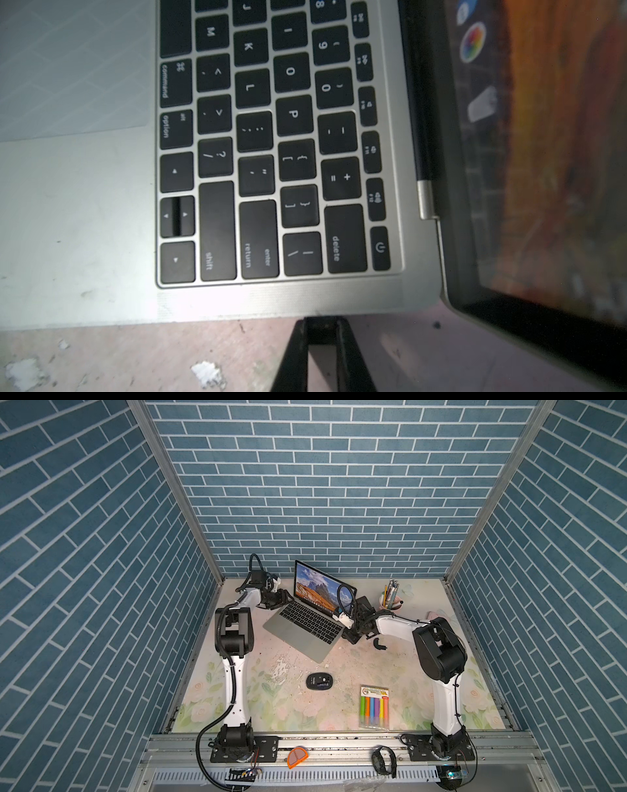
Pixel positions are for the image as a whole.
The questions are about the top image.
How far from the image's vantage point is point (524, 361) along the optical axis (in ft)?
0.30

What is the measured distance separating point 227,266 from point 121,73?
99mm

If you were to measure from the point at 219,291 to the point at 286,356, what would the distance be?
0.04 metres

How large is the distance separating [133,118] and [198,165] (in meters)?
0.04

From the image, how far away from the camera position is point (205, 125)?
0.10 metres

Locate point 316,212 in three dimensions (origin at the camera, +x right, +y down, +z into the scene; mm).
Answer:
(0, 4, 92)

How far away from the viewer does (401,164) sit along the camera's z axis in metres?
0.09

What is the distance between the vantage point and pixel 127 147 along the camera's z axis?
0.10 meters

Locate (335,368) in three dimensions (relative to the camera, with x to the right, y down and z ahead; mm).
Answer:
(8, 69, 98)

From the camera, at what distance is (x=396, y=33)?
94 mm

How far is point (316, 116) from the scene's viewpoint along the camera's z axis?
9.5cm

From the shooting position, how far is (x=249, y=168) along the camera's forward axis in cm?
9.6

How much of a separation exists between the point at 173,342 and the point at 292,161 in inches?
3.86

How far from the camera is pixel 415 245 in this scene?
90 mm
